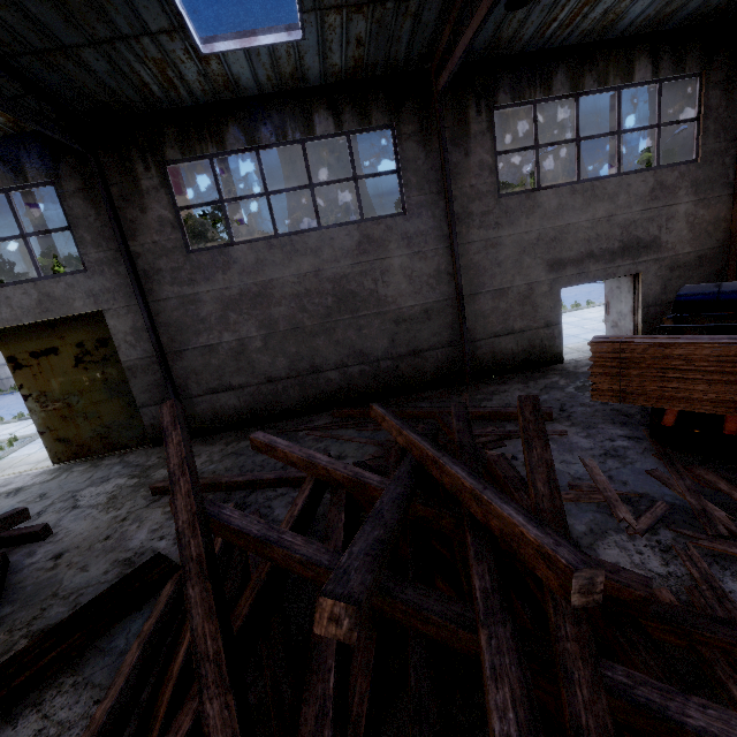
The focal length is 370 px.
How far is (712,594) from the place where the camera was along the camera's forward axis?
11.9 ft

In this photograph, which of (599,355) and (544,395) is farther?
(544,395)

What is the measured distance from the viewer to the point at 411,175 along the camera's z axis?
9.19m

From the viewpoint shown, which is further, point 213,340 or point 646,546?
point 213,340

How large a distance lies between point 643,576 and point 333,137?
32.2 ft

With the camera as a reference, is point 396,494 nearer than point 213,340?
Yes

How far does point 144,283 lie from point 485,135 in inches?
364

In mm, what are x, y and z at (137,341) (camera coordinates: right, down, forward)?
(-5962, -699, 9516)

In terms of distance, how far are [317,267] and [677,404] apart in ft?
25.5

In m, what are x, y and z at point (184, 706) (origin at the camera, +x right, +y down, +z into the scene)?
(-1.41, 2.59, 2.82)

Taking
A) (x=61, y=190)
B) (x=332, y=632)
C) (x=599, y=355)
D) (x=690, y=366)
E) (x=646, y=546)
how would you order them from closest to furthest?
(x=332, y=632) → (x=646, y=546) → (x=690, y=366) → (x=599, y=355) → (x=61, y=190)

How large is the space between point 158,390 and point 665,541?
35.4ft

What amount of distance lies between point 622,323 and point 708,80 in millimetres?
6296

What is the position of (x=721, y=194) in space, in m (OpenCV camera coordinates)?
(9.65, -4.77, 10.08)

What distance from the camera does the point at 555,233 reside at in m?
9.90

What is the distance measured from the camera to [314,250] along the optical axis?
940 cm

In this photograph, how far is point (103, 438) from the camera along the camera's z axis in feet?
33.7

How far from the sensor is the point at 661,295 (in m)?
10.6

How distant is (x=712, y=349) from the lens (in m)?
4.63

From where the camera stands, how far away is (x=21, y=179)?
8.39 meters

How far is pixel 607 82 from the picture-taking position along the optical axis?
910cm

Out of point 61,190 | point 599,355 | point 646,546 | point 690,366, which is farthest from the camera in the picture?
point 61,190

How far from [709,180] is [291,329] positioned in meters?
12.0
